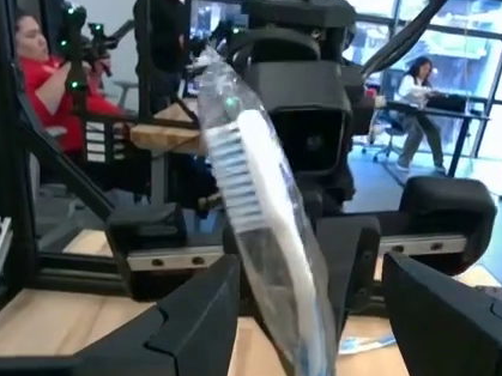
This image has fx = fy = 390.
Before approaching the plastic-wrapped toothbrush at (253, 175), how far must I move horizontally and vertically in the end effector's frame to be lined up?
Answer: 0.019 meters to the left / 0.025 meters up
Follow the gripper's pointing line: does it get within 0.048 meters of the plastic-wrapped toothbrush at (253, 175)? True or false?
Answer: true
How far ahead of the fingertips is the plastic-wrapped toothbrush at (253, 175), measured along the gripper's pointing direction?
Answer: 0.010 meters
